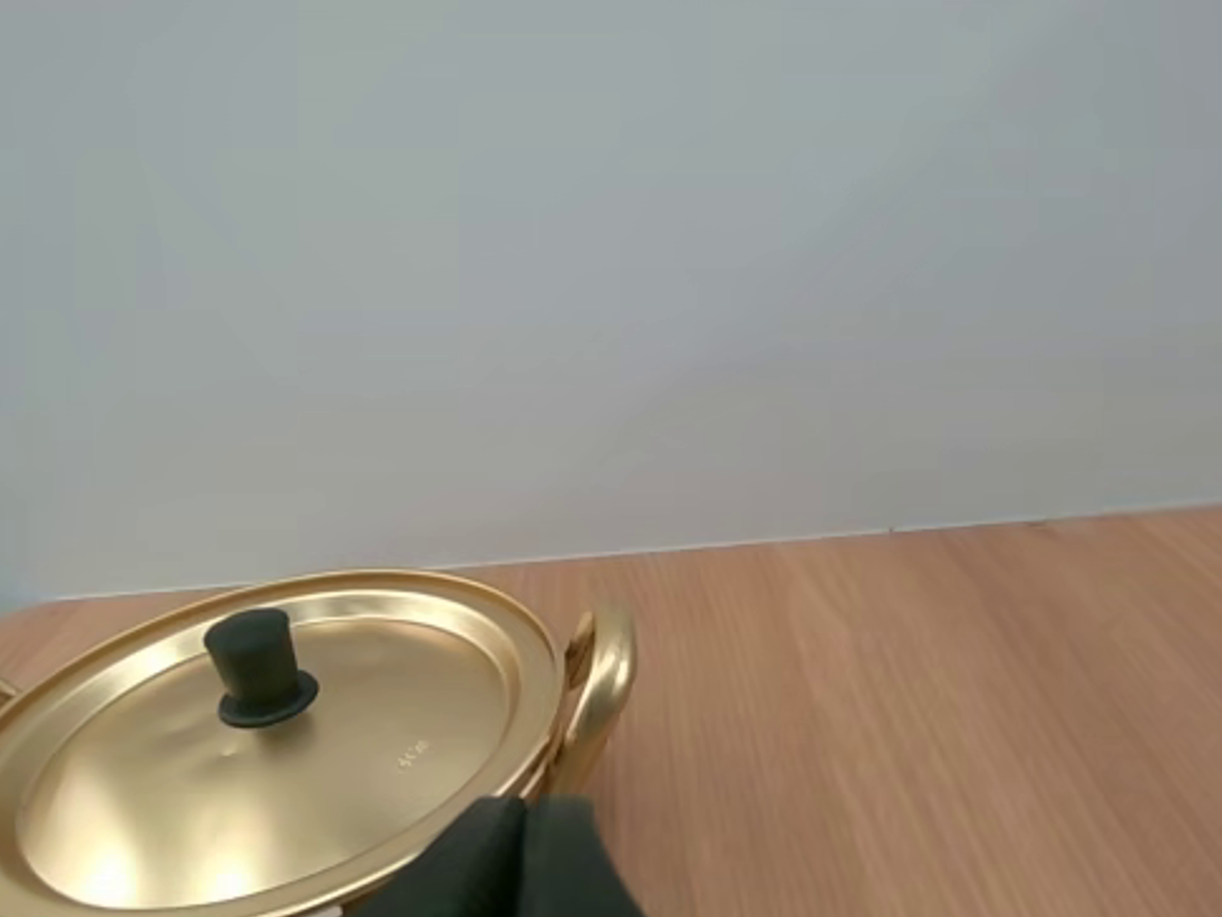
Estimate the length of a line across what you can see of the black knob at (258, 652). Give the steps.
True size ≈ 3.1 cm
Edge pixels: (250, 612), (273, 725)
Size in pixels = √((273 - 250)² + (725 - 612)²) = 115 px
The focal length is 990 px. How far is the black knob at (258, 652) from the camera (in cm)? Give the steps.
Distance from the camera = focal length × true size / size in pixels = 990 × 3.1 / 115 = 26.7 cm
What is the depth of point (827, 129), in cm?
40.5
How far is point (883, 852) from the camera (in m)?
0.308
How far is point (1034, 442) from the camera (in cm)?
47.7
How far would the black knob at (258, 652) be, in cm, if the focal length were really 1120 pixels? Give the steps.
Distance from the camera = focal length × true size / size in pixels = 1120 × 3.1 / 115 = 30.2 cm
